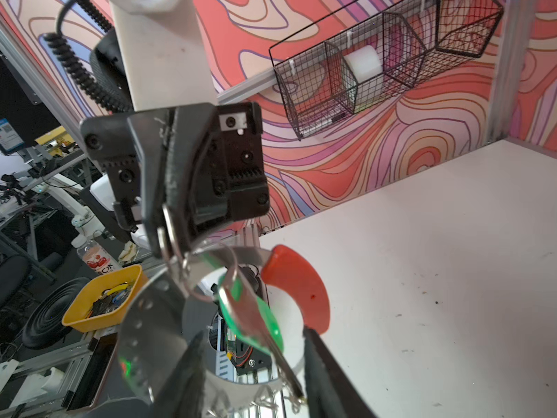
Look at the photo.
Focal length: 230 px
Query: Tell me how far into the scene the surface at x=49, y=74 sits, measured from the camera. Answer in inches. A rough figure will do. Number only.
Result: 19
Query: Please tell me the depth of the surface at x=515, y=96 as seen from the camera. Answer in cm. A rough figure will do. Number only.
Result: 68
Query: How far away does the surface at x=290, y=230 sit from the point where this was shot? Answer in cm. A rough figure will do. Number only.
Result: 71
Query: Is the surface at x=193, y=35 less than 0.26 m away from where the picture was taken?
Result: yes
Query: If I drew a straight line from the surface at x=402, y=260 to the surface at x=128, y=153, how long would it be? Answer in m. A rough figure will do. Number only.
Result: 0.55
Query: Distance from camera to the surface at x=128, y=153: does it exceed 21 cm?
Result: no
